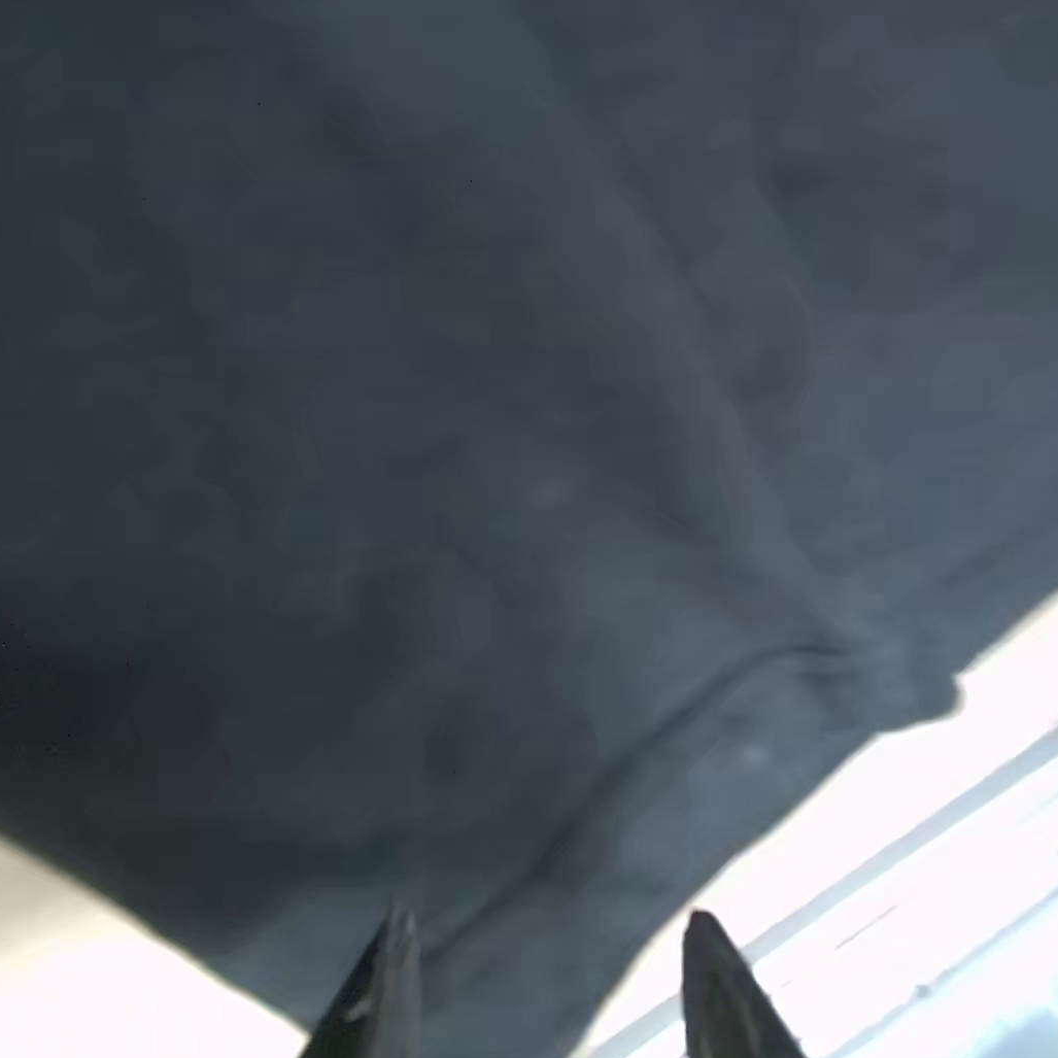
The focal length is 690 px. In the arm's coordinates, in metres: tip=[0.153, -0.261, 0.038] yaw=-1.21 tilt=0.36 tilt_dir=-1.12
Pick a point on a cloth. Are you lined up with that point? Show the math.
Cloth: at (350, 415)
Spot straight below the gripper: (490, 800)
Error right in the image: about -0.016 m
Error up in the image: about 0.064 m
Image right, in the arm's axes = (cos(yaw), sin(yaw)) = (cos(-1.21), sin(-1.21)) = (0.353, -0.936)
Image up, in the arm's axes = (-sin(yaw), cos(yaw)) = (0.936, 0.353)
Move = error right * image right + error up * image up = -0.016 * (0.353, -0.936) + 0.064 * (0.936, 0.353) = (0.054, 0.038) m
Goal = tip + move = (0.153, -0.261) + (0.054, 0.038) = (0.207, -0.223) m
Distance to move = sqrt(0.054^2 + 0.038^2) = 0.066 m
Lined up (within 0.02 m)? 0.066 >= 0.02, so no
